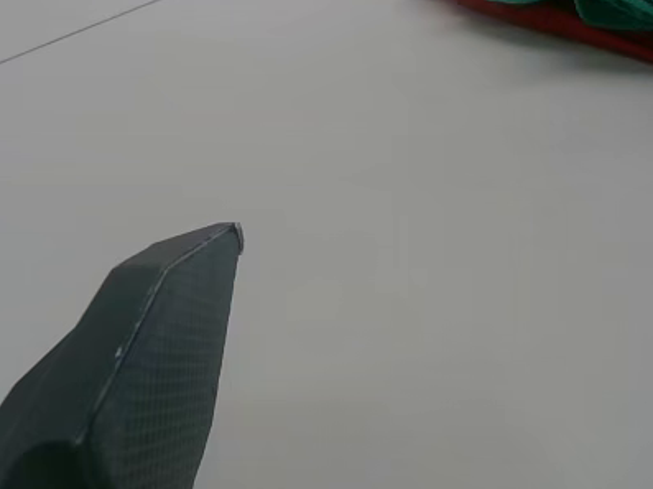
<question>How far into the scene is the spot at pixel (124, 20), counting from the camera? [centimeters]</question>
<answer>38.6</answer>
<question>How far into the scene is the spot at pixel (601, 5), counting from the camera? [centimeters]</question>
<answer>35.3</answer>
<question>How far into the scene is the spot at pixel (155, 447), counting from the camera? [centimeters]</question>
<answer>6.9</answer>
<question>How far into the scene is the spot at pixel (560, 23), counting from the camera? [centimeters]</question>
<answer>37.5</answer>
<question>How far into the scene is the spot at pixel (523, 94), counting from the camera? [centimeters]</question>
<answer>32.4</answer>
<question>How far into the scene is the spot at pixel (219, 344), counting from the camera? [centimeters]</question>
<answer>9.3</answer>
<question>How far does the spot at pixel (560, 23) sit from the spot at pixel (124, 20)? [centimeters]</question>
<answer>26.3</answer>
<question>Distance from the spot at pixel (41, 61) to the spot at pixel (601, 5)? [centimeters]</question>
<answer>31.0</answer>
